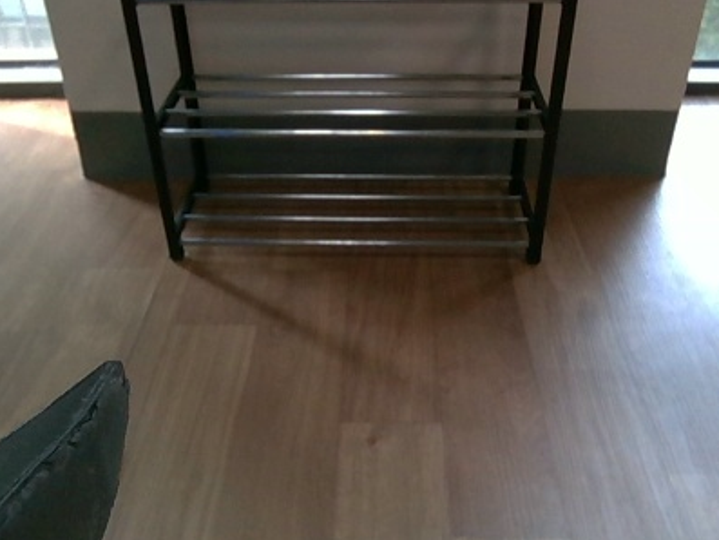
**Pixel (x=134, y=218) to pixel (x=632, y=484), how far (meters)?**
0.785 meters.

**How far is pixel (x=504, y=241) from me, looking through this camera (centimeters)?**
100.8 centimeters.

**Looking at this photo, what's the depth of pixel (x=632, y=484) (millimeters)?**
696 millimeters.

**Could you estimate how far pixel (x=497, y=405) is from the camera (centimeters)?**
78.1 centimeters.

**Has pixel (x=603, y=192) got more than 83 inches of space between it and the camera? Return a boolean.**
False

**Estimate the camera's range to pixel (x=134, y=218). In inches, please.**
43.6 inches.

